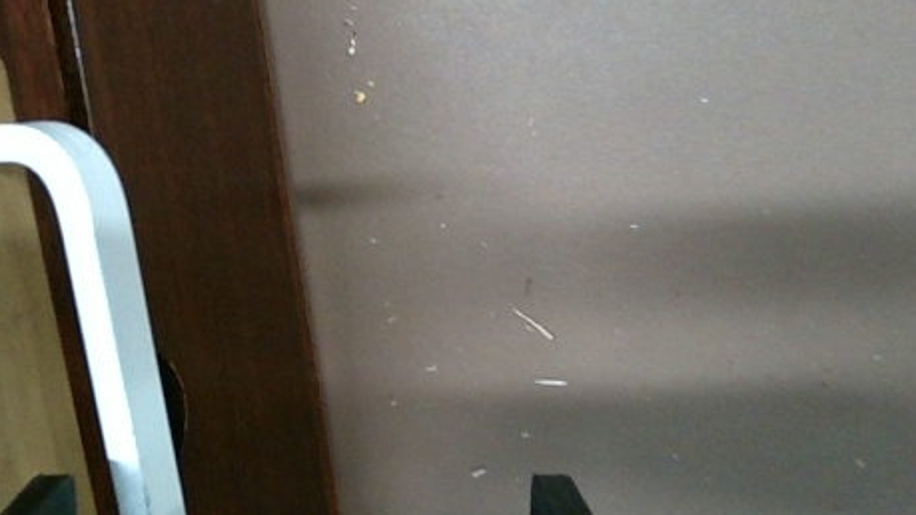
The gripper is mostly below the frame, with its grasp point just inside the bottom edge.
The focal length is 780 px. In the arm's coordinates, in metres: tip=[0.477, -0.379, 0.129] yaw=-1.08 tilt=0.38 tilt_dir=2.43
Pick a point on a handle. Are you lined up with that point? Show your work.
Handle: at (128, 388)
Spot straight below the gripper: (447, 304)
Gap right in the picture ≈ -0.029 m
Gap up in the picture ≈ 0.030 m (measured parallel to the ground, though from here the point appears below the landing spot)
Picture right, in the arm's axes = (cos(yaw), sin(yaw)) = (cos(-1.08), sin(-1.08)) = (0.471, -0.882)
Picture up, in the arm's axes = (-sin(yaw), cos(yaw)) = (0.882, 0.471)
Move = gap right × picture right + gap up × picture up = -0.029 × (0.471, -0.882) + 0.030 × (0.882, 0.471) = (0.013, 0.040) m
New position = tip + move = (0.477, -0.379) + (0.013, 0.040) = (0.490, -0.339) m
Length of the move = √(0.013² + 0.040²) = 0.042 m
Lined up (within 0.02 m)? 0.042 ≥ 0.02, so no
